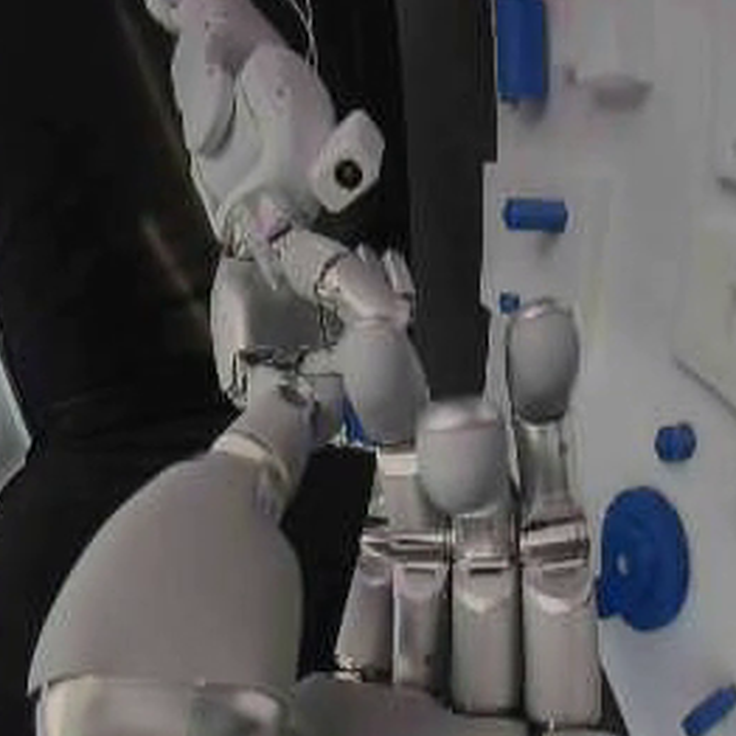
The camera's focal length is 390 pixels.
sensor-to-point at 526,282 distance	0.27 m
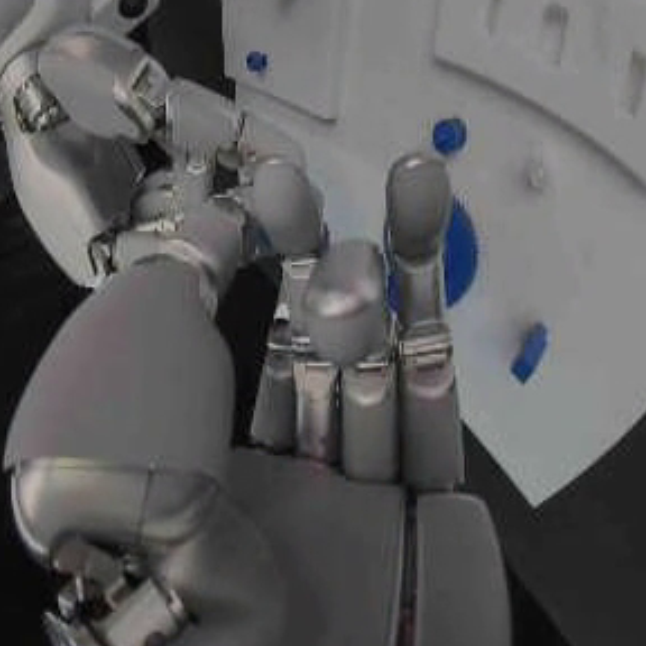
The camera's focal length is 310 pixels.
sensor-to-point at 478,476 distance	0.22 m
